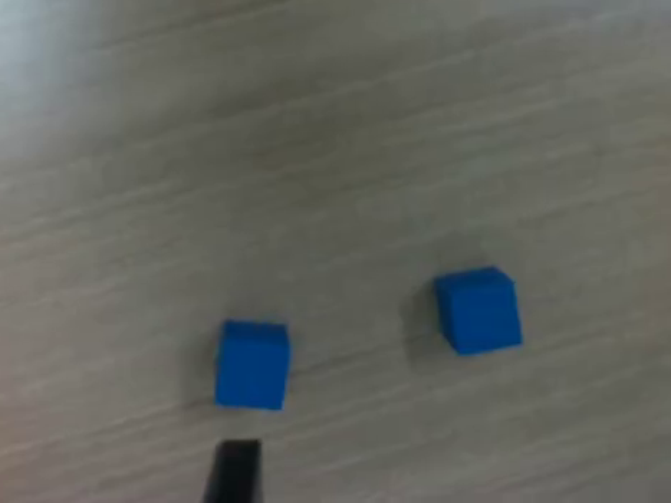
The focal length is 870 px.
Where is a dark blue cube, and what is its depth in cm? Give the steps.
Pixel: (479, 309)
Edges: (471, 270), (485, 351)
Span in pixels = √((485 - 471)² + (351 - 270)²) = 82 px
Real span ≈ 3.2 cm
Distance = focal length · real span / span in pixels = 870 · 3.2 / 82 = 34.0 cm
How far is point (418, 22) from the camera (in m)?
0.341
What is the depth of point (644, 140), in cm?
35.7
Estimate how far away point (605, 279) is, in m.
0.362
